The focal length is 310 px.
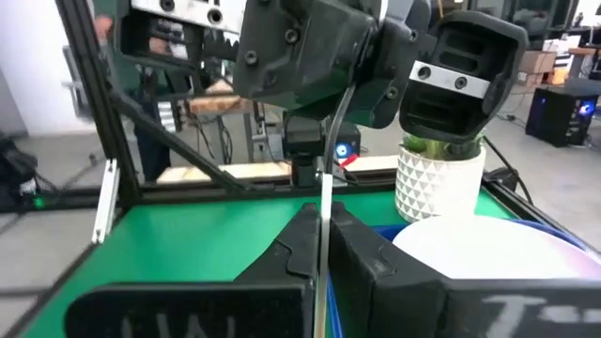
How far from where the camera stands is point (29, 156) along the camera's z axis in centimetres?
61.7

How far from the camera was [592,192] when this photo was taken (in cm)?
205.1

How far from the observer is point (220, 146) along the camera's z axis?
70.35 inches

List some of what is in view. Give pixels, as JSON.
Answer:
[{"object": "thin metal strip", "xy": [326, 202]}]

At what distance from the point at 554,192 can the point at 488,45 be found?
2589 mm

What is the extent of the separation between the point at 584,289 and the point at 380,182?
1.972ft

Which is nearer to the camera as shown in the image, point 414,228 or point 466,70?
point 466,70

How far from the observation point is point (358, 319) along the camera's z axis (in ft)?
0.220

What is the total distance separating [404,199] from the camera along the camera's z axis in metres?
0.505

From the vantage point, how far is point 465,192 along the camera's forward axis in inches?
18.25

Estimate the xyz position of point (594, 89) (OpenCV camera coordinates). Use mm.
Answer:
(2650, -695, 2705)

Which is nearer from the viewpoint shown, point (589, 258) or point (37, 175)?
point (589, 258)

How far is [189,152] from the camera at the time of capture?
57.8 centimetres

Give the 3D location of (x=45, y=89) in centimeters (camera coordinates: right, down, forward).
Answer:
(-271.7, -83.4, 323.7)

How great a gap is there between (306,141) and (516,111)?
4.189m

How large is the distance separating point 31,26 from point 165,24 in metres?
4.099

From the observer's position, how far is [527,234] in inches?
16.39

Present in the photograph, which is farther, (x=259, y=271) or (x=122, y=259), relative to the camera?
(x=122, y=259)
